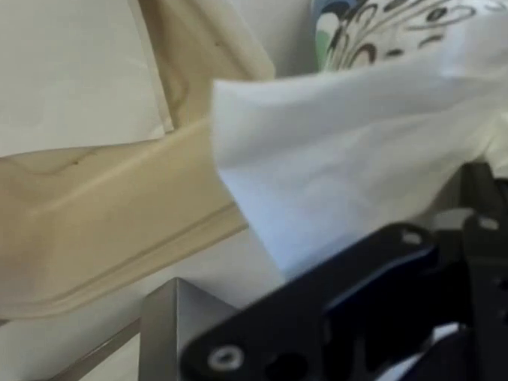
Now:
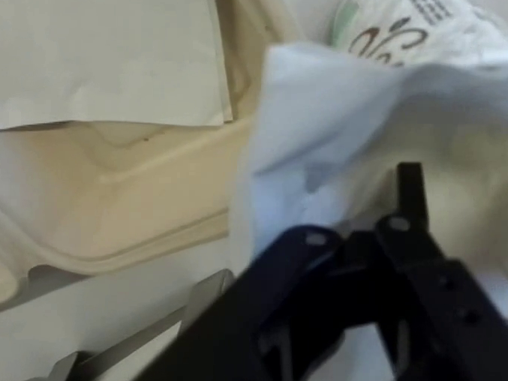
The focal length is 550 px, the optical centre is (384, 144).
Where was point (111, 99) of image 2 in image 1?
[28, 129]
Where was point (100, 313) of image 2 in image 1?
[40, 343]
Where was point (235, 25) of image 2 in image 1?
[167, 34]
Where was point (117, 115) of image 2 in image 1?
[37, 145]
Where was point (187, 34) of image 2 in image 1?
[113, 50]
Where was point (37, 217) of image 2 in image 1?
out of view
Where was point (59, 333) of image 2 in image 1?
out of view
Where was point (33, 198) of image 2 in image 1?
out of view
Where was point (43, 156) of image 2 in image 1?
out of view
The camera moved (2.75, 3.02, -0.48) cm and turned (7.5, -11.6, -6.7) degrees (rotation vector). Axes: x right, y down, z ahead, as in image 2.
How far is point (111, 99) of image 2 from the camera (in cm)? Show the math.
Same point in image 1: (28, 129)
Lens distortion: small
Corrected for the turn = (28, 129) rotated by (-7.5, 11.6, 6.7) degrees = (169, 168)
Shift in y = 168 - 99 = 69 px
Pixels from centre = 168 - 144 = 24 px
Depth = (focal length · move down - pixels from centre · move ahead) / shift = (550 · 3.02 - 24 · (-0.48)) / 69 = (1661 - (-11.52)) / 69 = 1672.52 / 69 = 24.2 cm
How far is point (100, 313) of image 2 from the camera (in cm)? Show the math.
Same point in image 1: (40, 343)
Lens distortion: small
Corrected for the turn = (40, 343) rotated by (-7.5, 11.6, 6.7) degrees = (144, 369)
Shift in y = 369 - 313 = 56 px
Pixels from centre = 369 - 144 = 225 px
Depth = (focal length · move down - pixels from centre · move ahead) / shift = (550 · 3.02 - 225 · (-0.48)) / 56 = (1661 - (-108)) / 56 = 1769 / 56 = 31.6 cm
